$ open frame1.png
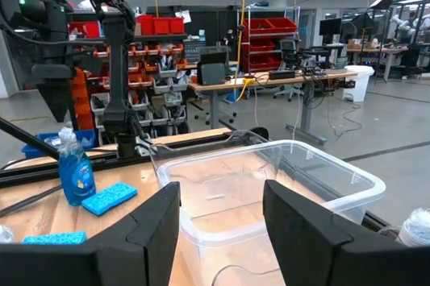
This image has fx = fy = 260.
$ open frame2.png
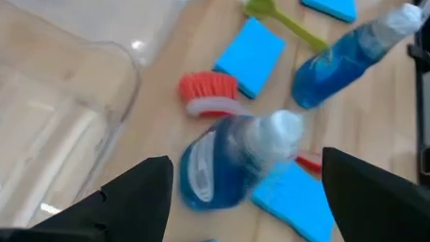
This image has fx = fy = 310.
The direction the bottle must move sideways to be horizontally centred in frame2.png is left.
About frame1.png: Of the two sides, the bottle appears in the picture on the left.
